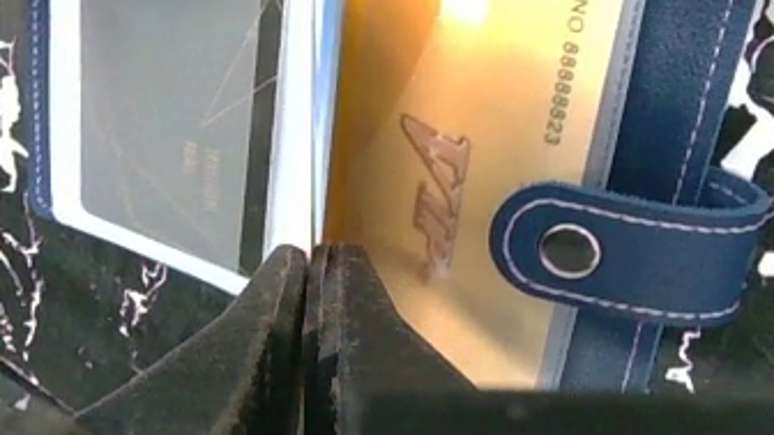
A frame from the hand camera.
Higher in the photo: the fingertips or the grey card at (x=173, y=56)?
The grey card at (x=173, y=56) is higher in the photo.
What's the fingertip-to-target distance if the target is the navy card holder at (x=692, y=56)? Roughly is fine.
Around 71 mm, I'd say.
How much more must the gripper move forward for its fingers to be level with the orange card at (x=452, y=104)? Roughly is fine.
Approximately 29 mm.
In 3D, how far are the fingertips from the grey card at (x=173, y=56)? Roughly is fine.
67 mm in a straight line.
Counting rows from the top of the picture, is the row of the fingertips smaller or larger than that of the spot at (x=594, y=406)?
The row number is smaller for the fingertips.
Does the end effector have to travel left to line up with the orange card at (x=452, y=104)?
no
